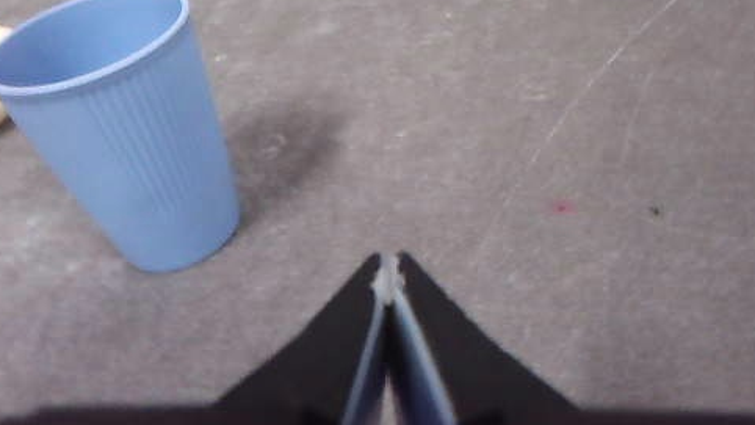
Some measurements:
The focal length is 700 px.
Euclidean distance, fingertips → the cup at (101, 77)? Tell me briefly.
Around 15.5 cm to the cup at (101, 77).
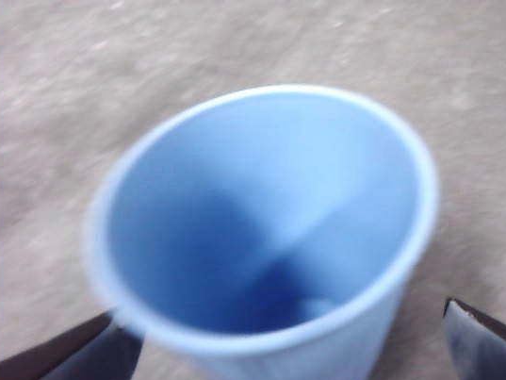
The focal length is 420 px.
Euclidean distance, fingertips → the cup at (257, 233)? Tell me briefly.
Around 2.9 cm to the cup at (257, 233).
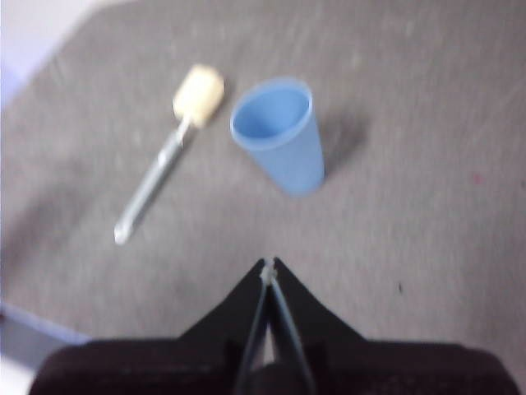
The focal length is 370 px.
Euclidean distance, fingertips → the cup at (273, 121)? Tell me briefly.
Around 26.8 cm to the cup at (273, 121).
